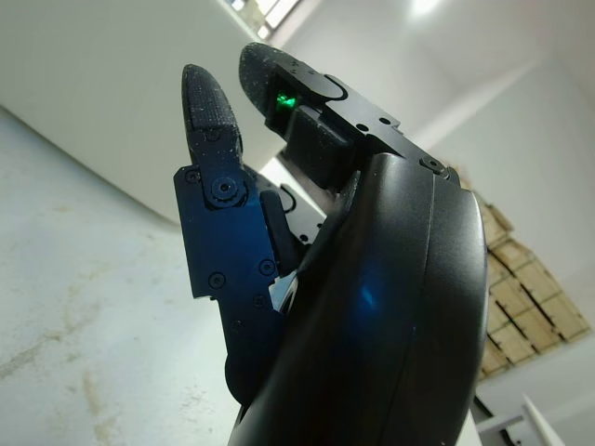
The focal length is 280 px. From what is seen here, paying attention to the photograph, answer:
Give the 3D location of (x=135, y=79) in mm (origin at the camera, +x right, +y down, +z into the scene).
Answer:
(-112, -102, 204)

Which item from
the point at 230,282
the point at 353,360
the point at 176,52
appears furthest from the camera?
the point at 176,52

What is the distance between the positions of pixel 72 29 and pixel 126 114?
0.061m

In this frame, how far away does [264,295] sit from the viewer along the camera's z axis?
7.3 centimetres

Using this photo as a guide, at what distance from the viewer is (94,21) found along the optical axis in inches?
7.23

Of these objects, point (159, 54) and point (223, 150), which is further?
point (159, 54)

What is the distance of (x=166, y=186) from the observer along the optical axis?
248 millimetres

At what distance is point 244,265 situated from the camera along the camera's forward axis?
7.4 cm

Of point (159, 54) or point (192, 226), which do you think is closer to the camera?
point (192, 226)

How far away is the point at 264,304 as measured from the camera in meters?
0.072

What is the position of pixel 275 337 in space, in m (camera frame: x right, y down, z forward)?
(-0.003, 0.030, 0.071)

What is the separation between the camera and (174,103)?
0.703ft

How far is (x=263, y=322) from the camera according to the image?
0.071 m

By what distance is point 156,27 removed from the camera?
18.6cm

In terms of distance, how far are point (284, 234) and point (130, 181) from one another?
0.714 feet

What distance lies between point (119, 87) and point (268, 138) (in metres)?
0.117

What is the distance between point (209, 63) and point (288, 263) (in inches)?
7.15

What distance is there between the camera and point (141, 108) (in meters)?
0.215

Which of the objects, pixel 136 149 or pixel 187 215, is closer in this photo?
pixel 187 215

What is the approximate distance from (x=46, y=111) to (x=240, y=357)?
0.256 metres

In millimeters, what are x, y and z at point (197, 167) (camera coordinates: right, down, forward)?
(-25, -14, 78)

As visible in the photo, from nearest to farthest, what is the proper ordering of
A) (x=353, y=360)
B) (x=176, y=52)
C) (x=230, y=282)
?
(x=353, y=360) → (x=230, y=282) → (x=176, y=52)
